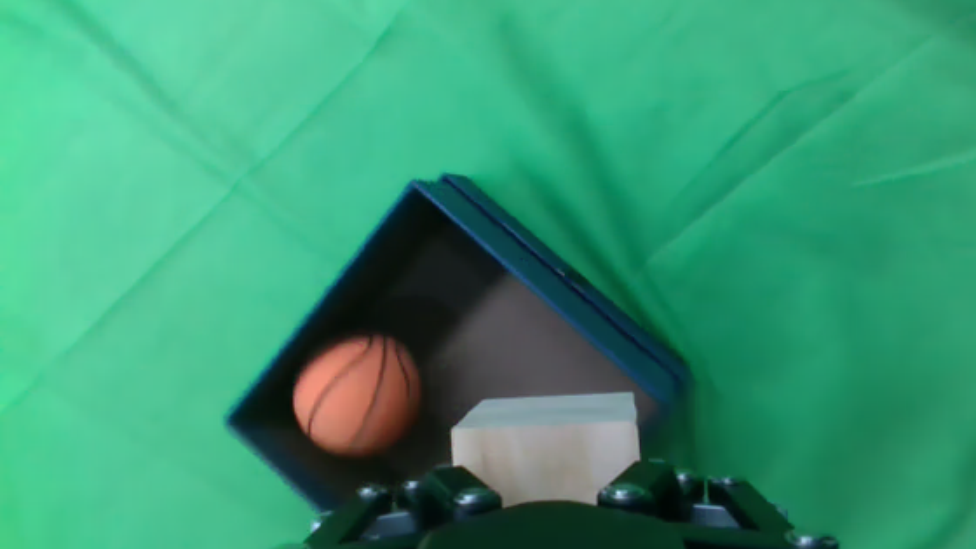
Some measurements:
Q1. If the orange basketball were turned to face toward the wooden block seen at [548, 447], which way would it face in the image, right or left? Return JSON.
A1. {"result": "right"}

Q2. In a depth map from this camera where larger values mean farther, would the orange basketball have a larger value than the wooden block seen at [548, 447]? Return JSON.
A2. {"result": "yes"}

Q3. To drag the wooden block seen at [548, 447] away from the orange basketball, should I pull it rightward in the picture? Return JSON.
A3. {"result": "yes"}

